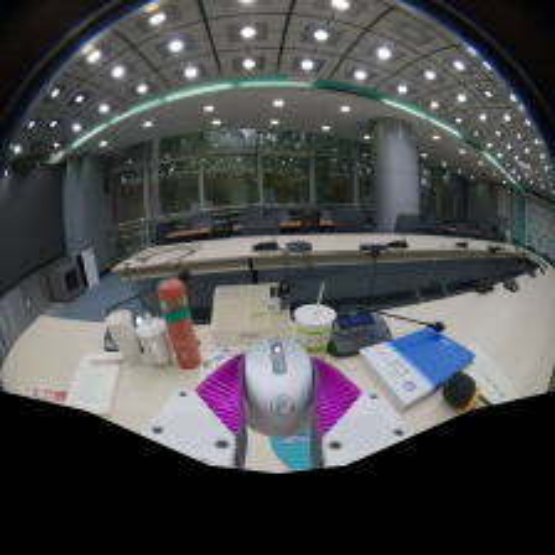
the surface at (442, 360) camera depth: 38.8 cm
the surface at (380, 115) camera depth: 289.2 cm
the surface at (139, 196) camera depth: 407.5 cm
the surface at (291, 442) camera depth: 29.0 cm
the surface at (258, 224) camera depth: 268.4 cm
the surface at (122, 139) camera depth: 289.8 cm
